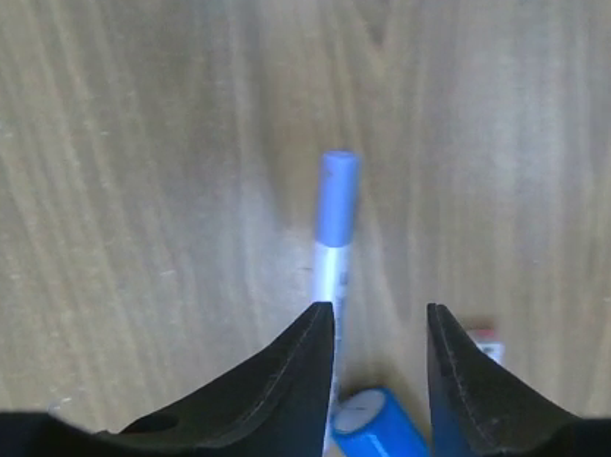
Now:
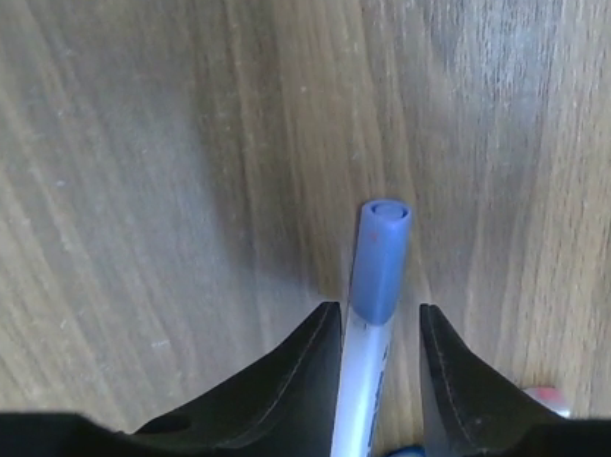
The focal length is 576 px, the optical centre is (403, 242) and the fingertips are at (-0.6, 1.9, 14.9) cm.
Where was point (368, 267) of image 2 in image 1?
[326, 199]
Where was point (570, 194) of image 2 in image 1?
[482, 150]
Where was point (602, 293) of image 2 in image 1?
[521, 240]
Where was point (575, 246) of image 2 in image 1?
[493, 196]
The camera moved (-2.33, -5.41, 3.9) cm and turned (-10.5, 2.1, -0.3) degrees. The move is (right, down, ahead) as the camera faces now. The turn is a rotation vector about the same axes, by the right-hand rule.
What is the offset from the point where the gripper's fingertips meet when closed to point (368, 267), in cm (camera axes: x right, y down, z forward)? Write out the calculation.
In image 1: (326, 199)
Lens distortion: small
With the camera's turn undone = (326, 199) rotated by (10.5, -2.1, 0.3) degrees = (302, 89)
Parallax in y = 89 - 267 = -178 px
Pixels from centre = 89 - 242 = -153 px
Depth = (focal length * move down - pixels from centre * move ahead) / parallax = (576 * (-5.41) - (-153) * 3.9) / (-178) = (-3116.16 - (-596.7)) / (-178) = -2519.46 / (-178) = 14.2 cm
Right of the camera = (x - centre x) * depth / focal length = (368 - 403) * 14.2 / 576 = -0.9 cm
Down from the camera = (y - centre y) * depth / focal length = (267 - 242) * 14.2 / 576 = 0.6 cm
From the fingertips = (right, down, depth) - fingertips = (-0.9, 0.6, 14.2) - (-0.6, 1.9, 14.9) = (-0.3, -1.3, -0.7) cm
Between the fingers? maybe
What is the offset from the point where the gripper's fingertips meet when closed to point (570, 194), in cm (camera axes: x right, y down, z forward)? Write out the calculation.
In image 1: (482, 150)
Lens distortion: small
With the camera's turn undone = (482, 150) rotated by (10.5, -2.1, 0.3) degrees = (465, 38)
Parallax in y = 38 - 194 = -156 px
Pixels from centre = 38 - 242 = -204 px
Depth = (focal length * move down - pixels from centre * move ahead) / parallax = (576 * (-5.41) - (-204) * 3.9) / (-156) = (-3116.16 - (-795.6)) / (-156) = -2320.56 / (-156) = 14.9 cm
Right of the camera = (x - centre x) * depth / focal length = (570 - 403) * 14.9 / 576 = 4.3 cm
Down from the camera = (y - centre y) * depth / focal length = (194 - 242) * 14.9 / 576 = -1.2 cm
From the fingertips = (right, down, depth) - fingertips = (4.3, -1.2, 14.9) - (-0.6, 1.9, 14.9) = (4.9, -3.1, 0.0) cm
Between the fingers? no
